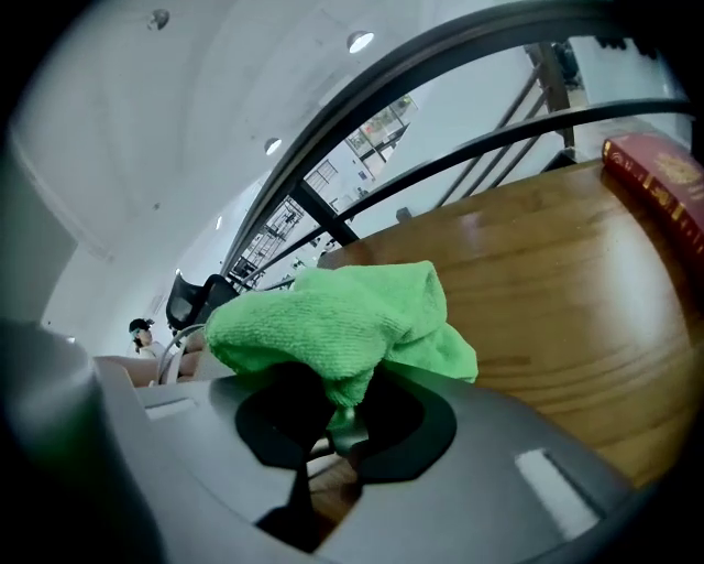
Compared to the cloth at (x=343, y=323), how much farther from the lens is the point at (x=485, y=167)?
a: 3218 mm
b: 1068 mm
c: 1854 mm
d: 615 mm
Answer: b
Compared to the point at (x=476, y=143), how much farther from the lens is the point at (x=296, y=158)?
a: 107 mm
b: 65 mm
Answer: a
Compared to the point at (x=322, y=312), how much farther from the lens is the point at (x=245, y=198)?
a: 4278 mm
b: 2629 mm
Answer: a
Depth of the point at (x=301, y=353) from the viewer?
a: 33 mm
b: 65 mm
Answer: b
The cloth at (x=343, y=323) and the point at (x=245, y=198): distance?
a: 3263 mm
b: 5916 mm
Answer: b
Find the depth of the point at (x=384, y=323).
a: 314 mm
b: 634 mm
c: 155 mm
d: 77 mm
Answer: d
